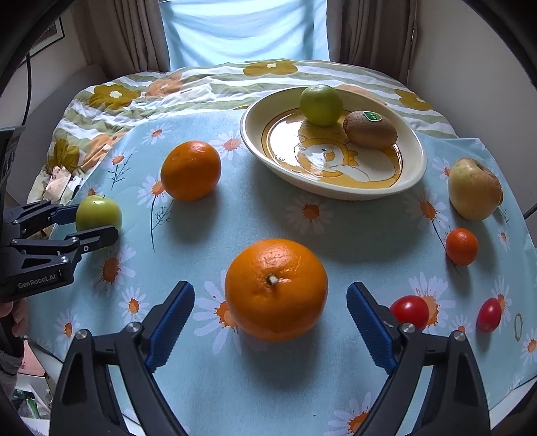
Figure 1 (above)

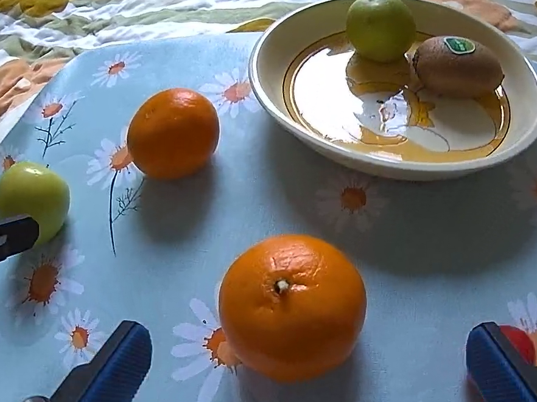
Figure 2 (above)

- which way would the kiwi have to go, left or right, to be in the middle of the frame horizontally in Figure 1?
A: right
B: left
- B
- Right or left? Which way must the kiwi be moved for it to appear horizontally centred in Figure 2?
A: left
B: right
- A
